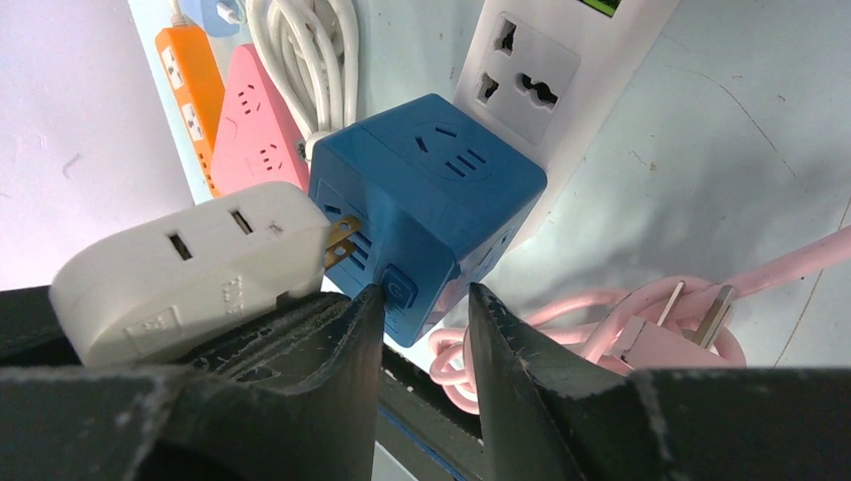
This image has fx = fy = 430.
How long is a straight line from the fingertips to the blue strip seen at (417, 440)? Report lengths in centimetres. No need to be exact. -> Distance is 28 centimeters.
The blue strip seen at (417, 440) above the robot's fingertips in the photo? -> No.
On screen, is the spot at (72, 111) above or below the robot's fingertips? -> The spot at (72, 111) appears above the robot's fingertips in the camera image.
